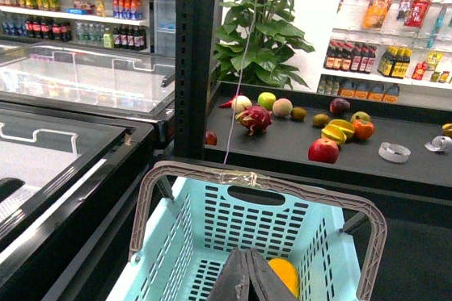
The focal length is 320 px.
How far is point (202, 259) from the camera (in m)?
0.679
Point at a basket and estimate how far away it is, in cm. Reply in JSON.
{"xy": [180, 249], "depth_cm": 57.9}
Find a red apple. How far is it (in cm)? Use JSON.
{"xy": [324, 151], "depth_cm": 105.9}
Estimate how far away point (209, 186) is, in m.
0.617
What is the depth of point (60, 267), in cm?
51.9
